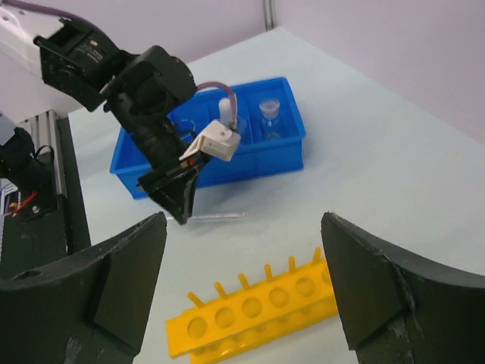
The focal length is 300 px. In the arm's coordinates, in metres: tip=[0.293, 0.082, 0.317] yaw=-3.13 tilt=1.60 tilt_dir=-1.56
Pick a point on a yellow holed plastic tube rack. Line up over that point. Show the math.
Yellow holed plastic tube rack: at (226, 326)
Where the gripper would land: (273, 351)
Error right in the picture ≈ -0.046 m
Error up in the picture ≈ 0.008 m
Picture right, in the arm's axes = (cos(yaw), sin(yaw)) = (cos(-3.13), sin(-3.13)) = (-1.000, -0.012)
Picture up, in the arm's axes = (-sin(yaw), cos(yaw)) = (0.012, -1.000)
Move = error right · picture right + error up · picture up = -0.046 · (-1.000, -0.012) + 0.008 · (0.012, -1.000) = (0.046, -0.007) m
Target = tip + move = (0.293, 0.082) + (0.046, -0.007) = (0.339, 0.075) m
Length of the move = √(0.046² + (-0.007)²) = 0.047 m
Lined up already (within 0.02 m)? 0.047 ≥ 0.02, so no
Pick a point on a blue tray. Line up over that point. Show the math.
Blue tray: at (258, 157)
Where the gripper would land: (273, 351)
Error right in the picture ≈ -0.006 m
Error up in the picture ≈ 0.285 m
Picture right, in the arm's axes = (cos(yaw), sin(yaw)) = (cos(-3.13), sin(-3.13)) = (-1.000, -0.012)
Picture up, in the arm's axes = (-sin(yaw), cos(yaw)) = (0.012, -1.000)
Move = error right · picture right + error up · picture up = -0.006 · (-1.000, -0.012) + 0.285 · (0.012, -1.000) = (0.009, -0.285) m
Target = tip + move = (0.293, 0.082) + (0.009, -0.285) = (0.302, -0.203) m
Length of the move = √(0.009² + (-0.285)²) = 0.285 m
Lined up already (within 0.02 m)? 0.285 ≥ 0.02, so no
